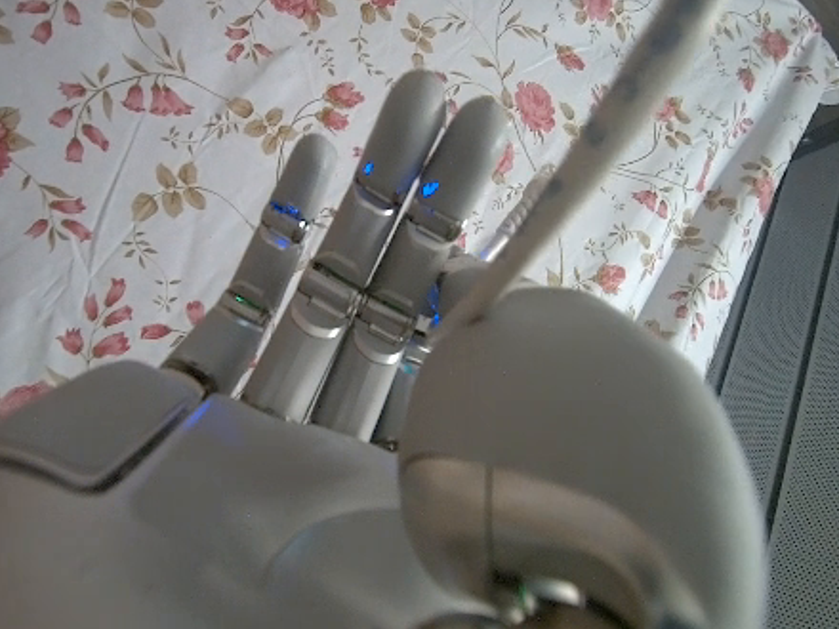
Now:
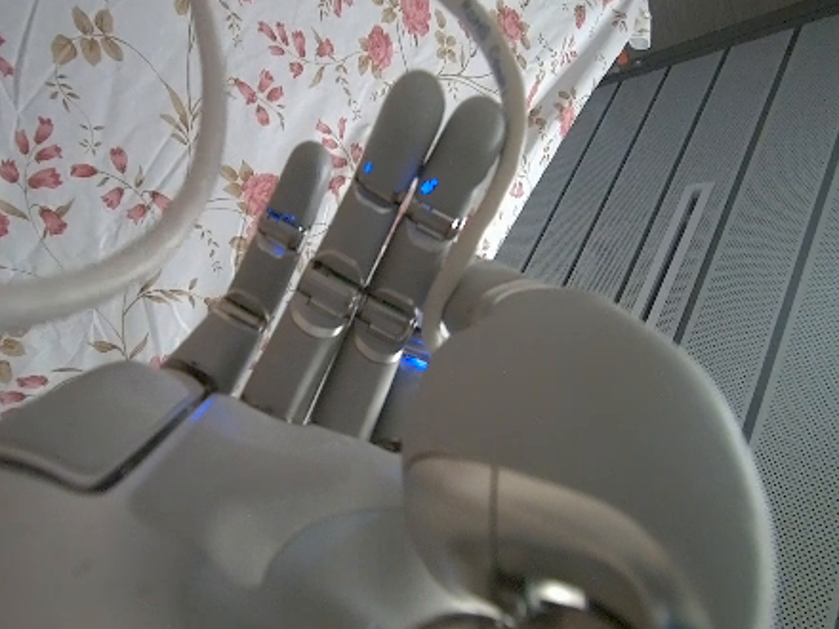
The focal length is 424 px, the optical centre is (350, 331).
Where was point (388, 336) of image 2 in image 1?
moved
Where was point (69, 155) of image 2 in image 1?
[140, 315]
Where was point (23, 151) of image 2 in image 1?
[91, 317]
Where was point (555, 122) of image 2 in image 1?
[750, 199]
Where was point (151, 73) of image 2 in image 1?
[235, 216]
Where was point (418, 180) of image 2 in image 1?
moved
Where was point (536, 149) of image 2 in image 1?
[732, 235]
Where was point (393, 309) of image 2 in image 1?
moved
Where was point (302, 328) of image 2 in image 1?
moved
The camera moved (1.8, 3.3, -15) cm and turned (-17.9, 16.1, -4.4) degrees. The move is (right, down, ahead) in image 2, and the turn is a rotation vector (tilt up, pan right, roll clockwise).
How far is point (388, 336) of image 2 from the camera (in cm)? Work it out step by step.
In image 1: it moved, so can't triangulate
Depth ≈ 11.4 cm
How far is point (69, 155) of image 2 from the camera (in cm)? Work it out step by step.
In image 1: (140, 315)
Lens distortion: small, but non-square pixels can throw off triangulation
Depth ≈ 42.7 cm
